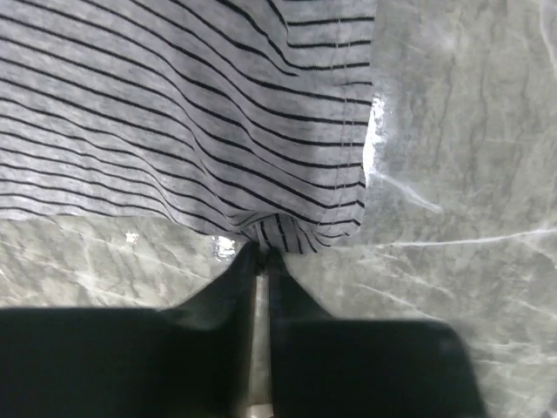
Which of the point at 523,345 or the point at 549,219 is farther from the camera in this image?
the point at 523,345

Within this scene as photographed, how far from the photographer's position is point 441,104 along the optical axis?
0.123 metres

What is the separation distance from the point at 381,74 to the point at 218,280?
88mm

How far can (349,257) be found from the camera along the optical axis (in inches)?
6.08

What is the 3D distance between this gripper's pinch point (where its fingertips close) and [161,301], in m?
0.060

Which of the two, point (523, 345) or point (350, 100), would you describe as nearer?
point (350, 100)

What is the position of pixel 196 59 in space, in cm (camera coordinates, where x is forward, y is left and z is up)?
(11.1, 2.6, 4.9)

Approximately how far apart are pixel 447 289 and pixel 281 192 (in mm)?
98

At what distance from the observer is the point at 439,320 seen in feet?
0.569

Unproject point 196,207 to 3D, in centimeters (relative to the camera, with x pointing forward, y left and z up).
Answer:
(13.7, 3.3, 0.1)

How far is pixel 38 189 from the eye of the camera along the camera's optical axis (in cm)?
13.2

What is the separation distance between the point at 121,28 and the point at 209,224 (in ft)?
0.246

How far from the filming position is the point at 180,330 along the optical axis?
4.0 cm

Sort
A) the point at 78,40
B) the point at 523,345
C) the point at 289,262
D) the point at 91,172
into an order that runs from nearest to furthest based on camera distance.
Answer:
the point at 78,40, the point at 91,172, the point at 289,262, the point at 523,345

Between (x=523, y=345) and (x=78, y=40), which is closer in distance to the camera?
(x=78, y=40)

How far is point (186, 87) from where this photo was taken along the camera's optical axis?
0.115m

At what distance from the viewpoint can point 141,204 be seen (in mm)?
138

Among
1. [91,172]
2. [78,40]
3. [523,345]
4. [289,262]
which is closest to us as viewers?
[78,40]

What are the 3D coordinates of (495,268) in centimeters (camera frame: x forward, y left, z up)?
(15.8, -10.2, -2.7)

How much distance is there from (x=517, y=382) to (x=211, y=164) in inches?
8.47

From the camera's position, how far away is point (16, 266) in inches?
6.15

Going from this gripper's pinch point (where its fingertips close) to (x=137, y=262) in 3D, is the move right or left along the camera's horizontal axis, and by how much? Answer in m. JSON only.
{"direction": "left", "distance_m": 0.058}

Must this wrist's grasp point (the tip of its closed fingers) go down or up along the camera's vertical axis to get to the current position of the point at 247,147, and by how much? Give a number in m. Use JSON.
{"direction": "up", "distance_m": 0.041}

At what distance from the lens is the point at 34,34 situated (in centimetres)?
10.5

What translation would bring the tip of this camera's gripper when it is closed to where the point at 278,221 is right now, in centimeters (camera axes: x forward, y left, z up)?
(-0.9, -0.6, 1.3)

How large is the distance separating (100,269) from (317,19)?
13.8cm
